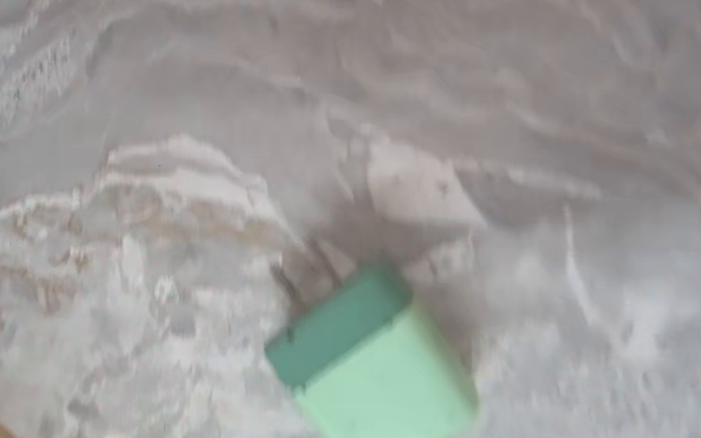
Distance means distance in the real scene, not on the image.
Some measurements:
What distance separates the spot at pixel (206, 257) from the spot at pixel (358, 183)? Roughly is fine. 55 mm
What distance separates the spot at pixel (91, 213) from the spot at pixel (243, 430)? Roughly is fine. 89 mm
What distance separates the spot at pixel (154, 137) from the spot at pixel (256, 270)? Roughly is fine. 53 mm
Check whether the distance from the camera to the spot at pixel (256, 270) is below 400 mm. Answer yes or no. yes
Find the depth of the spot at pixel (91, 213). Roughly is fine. 184 mm
